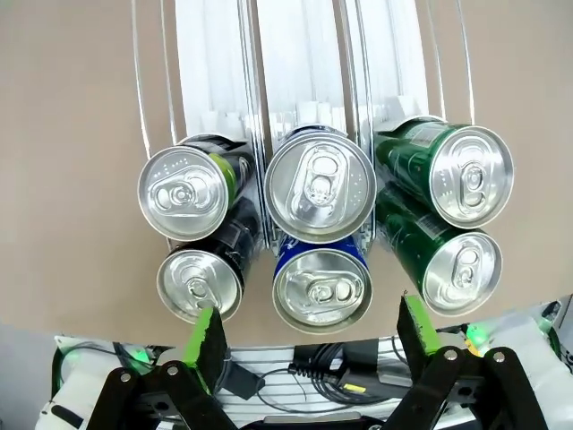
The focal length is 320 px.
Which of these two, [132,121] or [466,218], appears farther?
[132,121]

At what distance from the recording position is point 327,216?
147 millimetres

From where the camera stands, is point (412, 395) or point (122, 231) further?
point (122, 231)

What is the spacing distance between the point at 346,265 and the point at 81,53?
320 millimetres

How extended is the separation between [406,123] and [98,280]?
0.35m

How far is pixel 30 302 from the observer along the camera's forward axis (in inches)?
13.74

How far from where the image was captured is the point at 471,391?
0.276ft

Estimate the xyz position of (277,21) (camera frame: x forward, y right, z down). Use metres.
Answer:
(0.241, -0.007, -0.166)

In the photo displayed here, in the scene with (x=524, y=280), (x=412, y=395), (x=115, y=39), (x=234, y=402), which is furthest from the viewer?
(x=234, y=402)

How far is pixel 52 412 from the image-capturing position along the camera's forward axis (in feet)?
1.19

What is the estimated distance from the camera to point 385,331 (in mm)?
335

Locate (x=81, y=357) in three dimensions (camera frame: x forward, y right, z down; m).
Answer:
(0.510, -0.402, 0.275)

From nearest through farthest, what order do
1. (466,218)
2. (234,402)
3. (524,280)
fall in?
(466,218) → (524,280) → (234,402)

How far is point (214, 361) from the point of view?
0.399ft

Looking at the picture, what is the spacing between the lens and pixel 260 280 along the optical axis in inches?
12.60

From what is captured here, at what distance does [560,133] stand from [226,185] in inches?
14.13

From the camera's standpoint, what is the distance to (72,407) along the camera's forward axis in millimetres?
392

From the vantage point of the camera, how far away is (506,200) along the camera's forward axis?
142 millimetres

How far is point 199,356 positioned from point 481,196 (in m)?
0.15

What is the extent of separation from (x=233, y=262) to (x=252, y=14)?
0.21 metres

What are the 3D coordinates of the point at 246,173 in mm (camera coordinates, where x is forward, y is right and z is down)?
(229, -28, -32)

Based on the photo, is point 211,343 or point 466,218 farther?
point 466,218

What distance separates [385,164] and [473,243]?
0.315 ft
